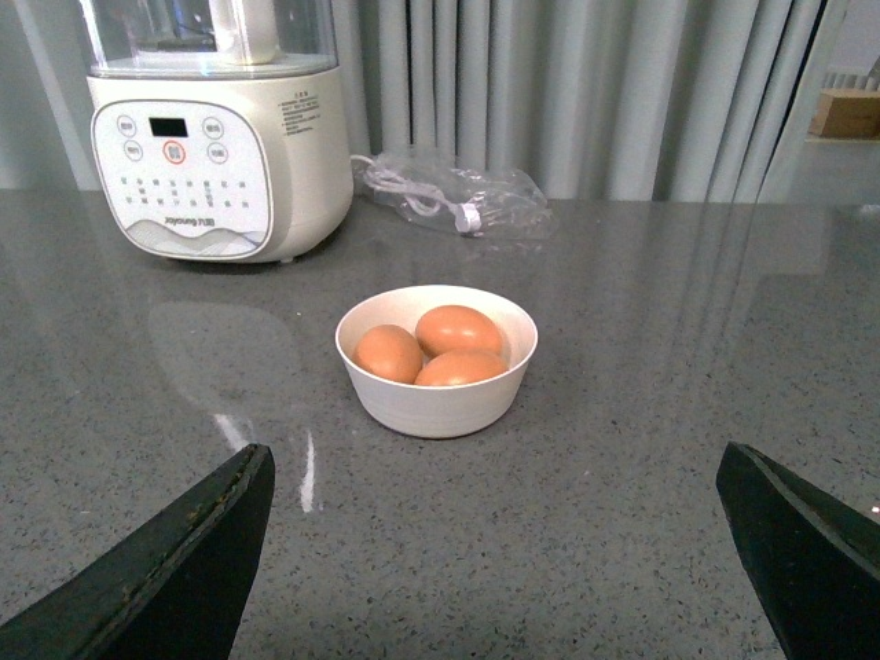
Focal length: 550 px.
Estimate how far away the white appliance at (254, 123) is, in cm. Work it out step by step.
Physical span ≈ 21.1 cm
Opposite edges: (92, 138), (342, 116)
Apparent span = √((342 − 92)² + (138 − 116)²) = 251 px
Depth = focal length × physical span / apparent span = 550 × 21.1 / 251 = 46.2 cm
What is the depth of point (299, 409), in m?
0.335
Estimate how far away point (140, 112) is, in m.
0.423
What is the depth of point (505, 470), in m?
0.290
